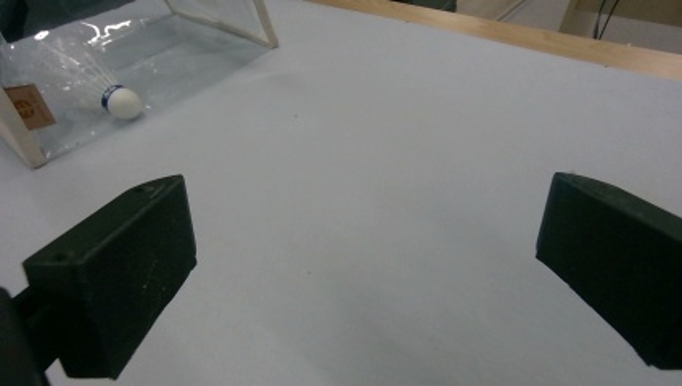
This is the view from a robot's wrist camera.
Q1. which is nearer, the bag at pixel <200, 24> or pixel <560, 203>
A1. pixel <560, 203>

Q2. which is nearer, pixel <86, 164> or pixel <531, 185>
A2. pixel <531, 185>

Q3. which is nearer, pixel <248, 168> or pixel <451, 259>
A3. pixel <451, 259>

Q4. How far away does the brown label at pixel <24, 105> sit from the point where this was shot?
A4. roughly 24.7 centimetres

Q5. I need to know if pixel <349, 143> is closer than 10 centimetres to the camera. Answer yes or no.
A5. no

Q6. Where along the depth axis is pixel <494, 97>, counting from the camera?
A6. roughly 28.7 centimetres

